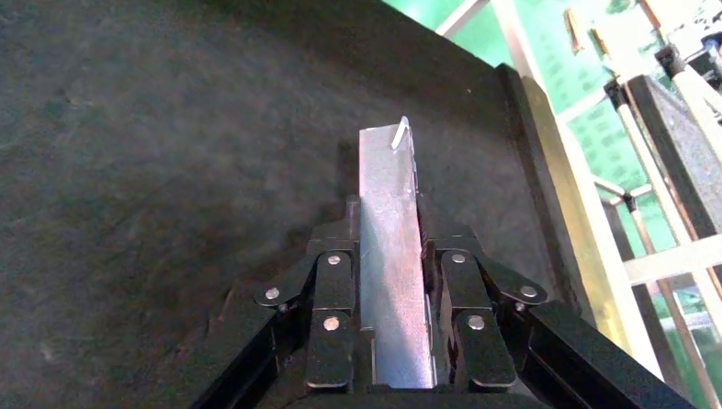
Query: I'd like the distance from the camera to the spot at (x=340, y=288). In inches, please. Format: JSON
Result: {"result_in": 4.3}
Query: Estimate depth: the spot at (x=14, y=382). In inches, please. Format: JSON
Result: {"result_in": 4.0}
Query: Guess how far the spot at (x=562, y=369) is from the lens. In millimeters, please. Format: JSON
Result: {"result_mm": 92}
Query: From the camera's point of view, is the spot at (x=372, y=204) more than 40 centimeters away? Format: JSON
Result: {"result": false}
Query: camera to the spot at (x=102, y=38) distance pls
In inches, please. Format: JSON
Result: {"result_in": 5.8}
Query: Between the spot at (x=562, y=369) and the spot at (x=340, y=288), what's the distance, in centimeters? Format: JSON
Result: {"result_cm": 5.8}
